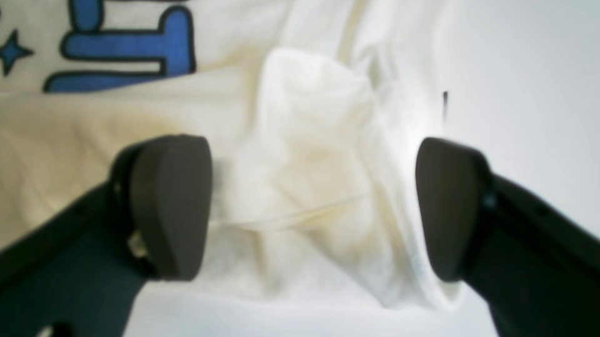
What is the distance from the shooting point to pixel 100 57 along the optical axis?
0.190m

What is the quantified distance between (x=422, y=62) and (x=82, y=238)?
6.65 inches

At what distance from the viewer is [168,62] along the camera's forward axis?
187mm

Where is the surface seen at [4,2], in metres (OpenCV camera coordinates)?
(-0.168, -0.094, 0.201)

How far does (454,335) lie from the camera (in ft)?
0.484

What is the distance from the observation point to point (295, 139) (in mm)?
170

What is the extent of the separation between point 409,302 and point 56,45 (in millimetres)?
227

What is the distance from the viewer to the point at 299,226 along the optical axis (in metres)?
0.159

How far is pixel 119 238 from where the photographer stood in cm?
7.5

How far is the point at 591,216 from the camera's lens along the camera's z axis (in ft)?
0.510

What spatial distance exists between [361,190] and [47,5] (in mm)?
203

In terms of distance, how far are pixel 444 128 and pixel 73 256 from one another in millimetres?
161

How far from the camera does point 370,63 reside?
18.0 centimetres

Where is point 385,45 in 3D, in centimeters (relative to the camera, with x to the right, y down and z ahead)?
(4.6, -6.5, 18.2)

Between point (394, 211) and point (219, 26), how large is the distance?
13.5 centimetres

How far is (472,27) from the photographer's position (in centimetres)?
18.3

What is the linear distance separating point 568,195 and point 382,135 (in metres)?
0.094

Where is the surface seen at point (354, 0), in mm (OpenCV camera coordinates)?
(30, -92, 190)
